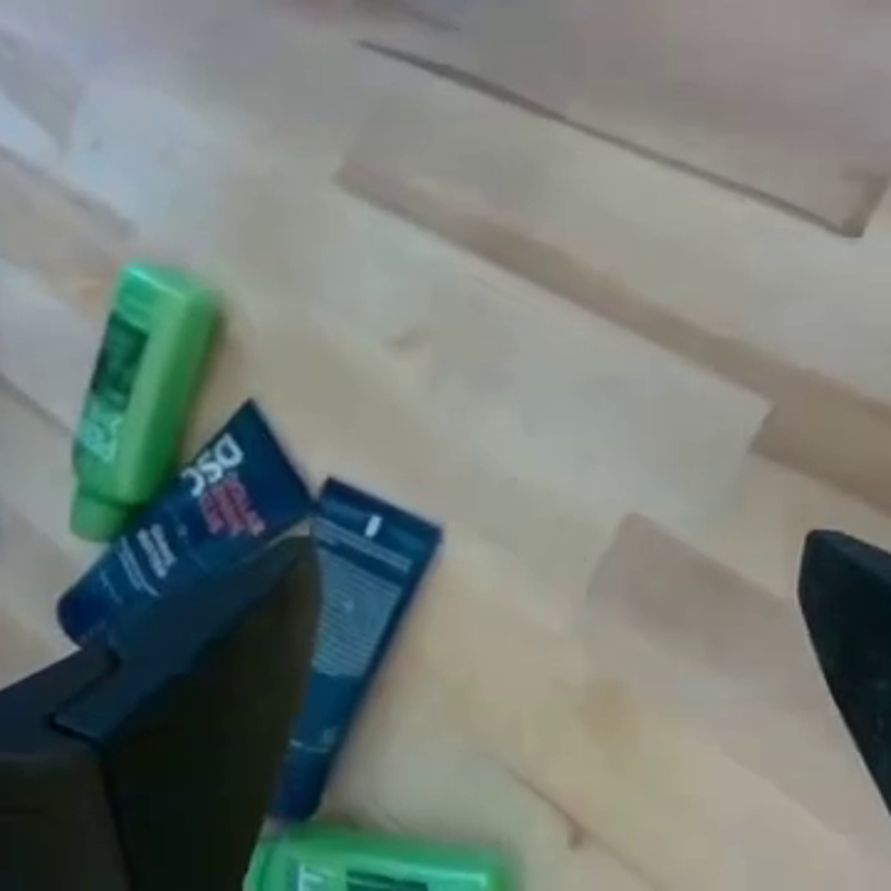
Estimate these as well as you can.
[INFO] the green bottle at 164,308_width (centimeters): 3.4
[INFO] viewer distance to the green bottle at 164,308 (centimeters): 26.6
[INFO] max dimension of the green bottle at 164,308 (centimeters): 9.9
